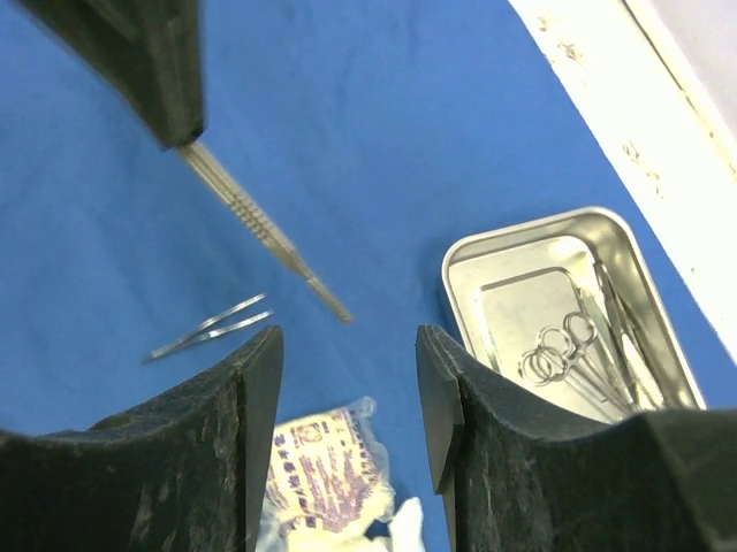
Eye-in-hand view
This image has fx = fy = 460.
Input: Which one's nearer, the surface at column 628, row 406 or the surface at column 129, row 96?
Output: The surface at column 129, row 96
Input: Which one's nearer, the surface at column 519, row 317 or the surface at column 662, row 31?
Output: The surface at column 519, row 317
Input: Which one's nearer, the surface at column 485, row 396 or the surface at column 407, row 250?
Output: The surface at column 485, row 396
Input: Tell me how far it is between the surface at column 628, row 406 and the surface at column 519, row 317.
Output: 10.9 cm
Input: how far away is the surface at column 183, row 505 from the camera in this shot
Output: 6.6 cm
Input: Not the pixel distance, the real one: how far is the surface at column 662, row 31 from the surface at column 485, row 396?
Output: 55.7 cm
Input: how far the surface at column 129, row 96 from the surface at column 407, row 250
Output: 23.9 cm
